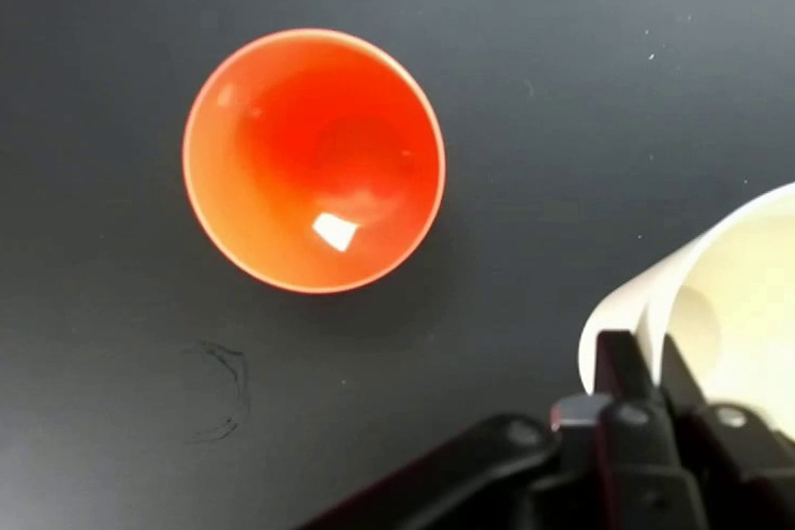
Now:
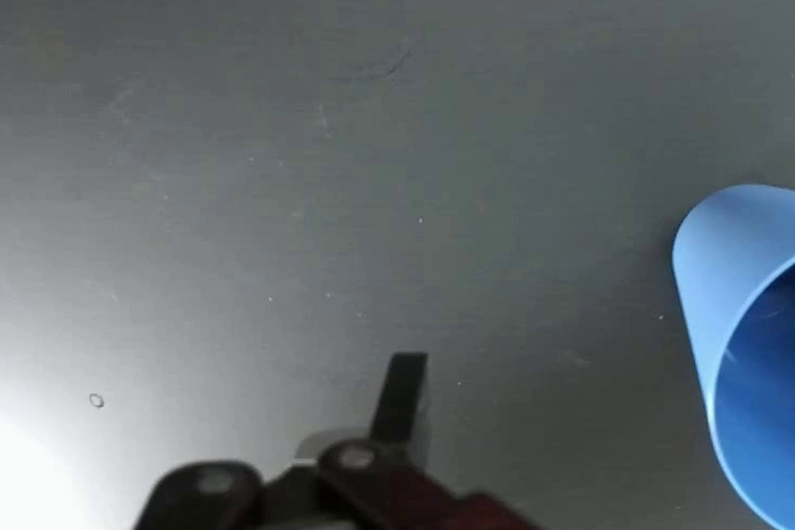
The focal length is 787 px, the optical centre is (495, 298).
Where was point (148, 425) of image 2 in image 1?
out of view
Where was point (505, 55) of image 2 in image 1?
[306, 427]
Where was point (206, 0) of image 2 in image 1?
[81, 382]
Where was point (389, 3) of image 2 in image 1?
[221, 390]
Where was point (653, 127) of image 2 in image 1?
hidden
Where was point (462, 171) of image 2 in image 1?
[272, 505]
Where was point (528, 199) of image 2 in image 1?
hidden
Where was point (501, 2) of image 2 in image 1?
[303, 392]
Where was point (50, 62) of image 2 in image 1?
out of view
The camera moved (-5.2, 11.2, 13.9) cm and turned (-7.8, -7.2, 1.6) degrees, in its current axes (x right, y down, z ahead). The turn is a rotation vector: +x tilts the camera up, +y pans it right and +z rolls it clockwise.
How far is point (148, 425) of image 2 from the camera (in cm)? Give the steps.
Match in image 1: out of view, so can't triangulate
Estimated depth ≈ 37.4 cm
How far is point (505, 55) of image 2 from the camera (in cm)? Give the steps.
Match in image 1: (306, 427)
Lens distortion: small
Corrected for the turn = (306, 427) rotated by (7.8, 7.2, -1.6) degrees = (412, 321)
Parallax in y = 321 − 55 = 266 px
Pixels from centre = 321 − 298 = 23 px
Depth = (focal length × move down − pixels from centre × move ahead) ÷ parallax = (787 × 11.2 − 23 × 13.9) ÷ 266 = (8814.4 − 319.7) ÷ 266 = 8494.7 ÷ 266 = 31.9 cm
